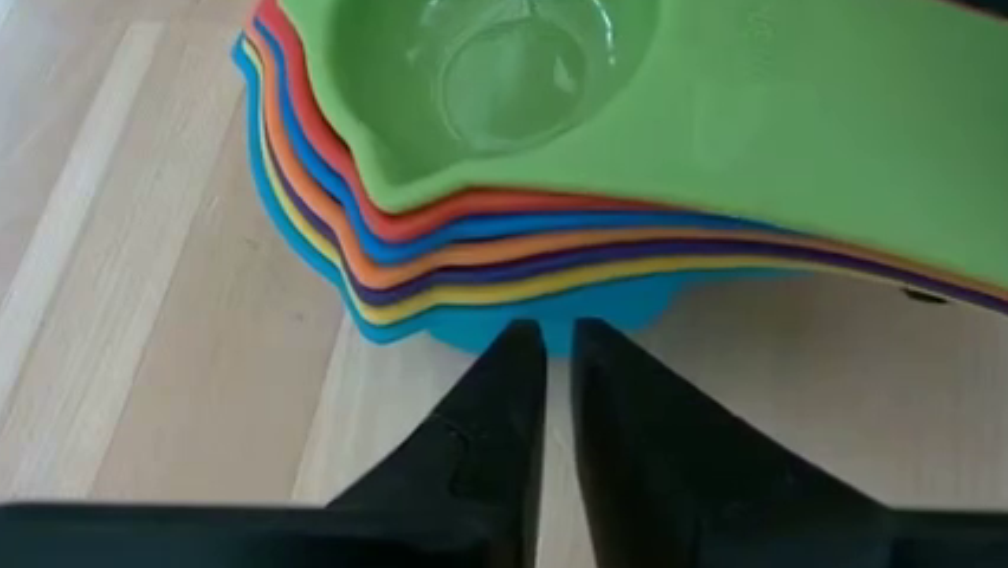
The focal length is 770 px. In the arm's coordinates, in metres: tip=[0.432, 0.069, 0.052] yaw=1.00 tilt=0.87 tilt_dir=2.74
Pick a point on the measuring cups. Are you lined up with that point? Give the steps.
Measuring cups: pixel (498, 41)
Where the gripper would land if it went straight down: (581, 430)
Gap right in the image ~ -0.004 m
Gap up in the image ~ 0.043 m
Image right, in the arm's axes = (cos(yaw), sin(yaw)) = (cos(1.00), sin(1.00)) = (0.540, 0.841)
Image up, in the arm's axes = (-sin(yaw), cos(yaw)) = (-0.841, 0.540)
Move = gap right * image right + gap up * image up = -0.004 * (0.540, 0.841) + 0.043 * (-0.841, 0.540) = (-0.038, 0.020) m
New position = tip + move = (0.432, 0.069) + (-0.038, 0.020) = (0.394, 0.089) m
Distance to move = sqrt((-0.038)**2 + 0.020**2) = 0.043 m
Lined up (within 0.02 m)? 0.043 >= 0.02, so no
